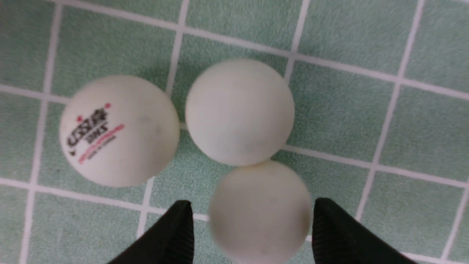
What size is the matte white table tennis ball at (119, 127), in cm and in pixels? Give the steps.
True size ≈ 3.8 cm
Edges: (119, 75), (119, 186)
Apparent size = 186 - 75 = 111 px
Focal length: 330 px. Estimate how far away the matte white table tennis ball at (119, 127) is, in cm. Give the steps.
Depth = focal length * true size / apparent size = 330 * 3.8 / 111 = 11.3 cm
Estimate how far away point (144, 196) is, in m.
0.146
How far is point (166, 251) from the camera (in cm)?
8.4
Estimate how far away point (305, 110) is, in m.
0.145
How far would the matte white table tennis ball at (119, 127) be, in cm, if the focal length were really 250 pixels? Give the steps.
Depth = focal length * true size / apparent size = 250 * 3.8 / 111 = 8.6 cm
